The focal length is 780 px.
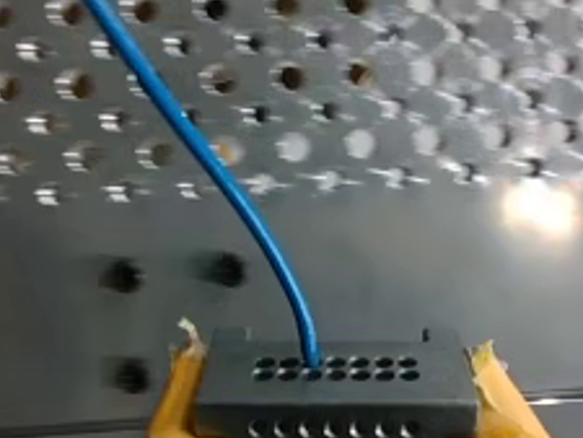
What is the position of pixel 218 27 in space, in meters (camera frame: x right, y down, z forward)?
(-0.020, -0.054, 0.225)

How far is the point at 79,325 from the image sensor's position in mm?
229

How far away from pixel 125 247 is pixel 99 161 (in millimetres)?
25

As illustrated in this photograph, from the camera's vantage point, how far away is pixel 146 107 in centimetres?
22.6

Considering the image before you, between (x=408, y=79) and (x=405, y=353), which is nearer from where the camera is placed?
(x=405, y=353)

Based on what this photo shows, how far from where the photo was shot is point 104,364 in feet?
0.756

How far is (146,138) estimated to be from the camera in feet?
0.742

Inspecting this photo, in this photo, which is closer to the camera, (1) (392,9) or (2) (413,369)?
(2) (413,369)

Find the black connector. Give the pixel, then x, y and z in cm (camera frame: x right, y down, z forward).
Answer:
(338, 384), at (0.7, 2.5, 11.5)

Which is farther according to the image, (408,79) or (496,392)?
(408,79)

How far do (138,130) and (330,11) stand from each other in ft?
0.211

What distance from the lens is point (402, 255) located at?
231 millimetres

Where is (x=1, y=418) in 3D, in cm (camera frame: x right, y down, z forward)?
(-8.5, 5.9, 23.0)

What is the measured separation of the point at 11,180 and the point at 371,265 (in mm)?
106

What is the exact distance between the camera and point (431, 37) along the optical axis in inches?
8.93

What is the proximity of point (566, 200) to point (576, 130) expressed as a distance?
0.021 meters

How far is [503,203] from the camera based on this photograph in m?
0.231

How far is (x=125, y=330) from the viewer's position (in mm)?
230
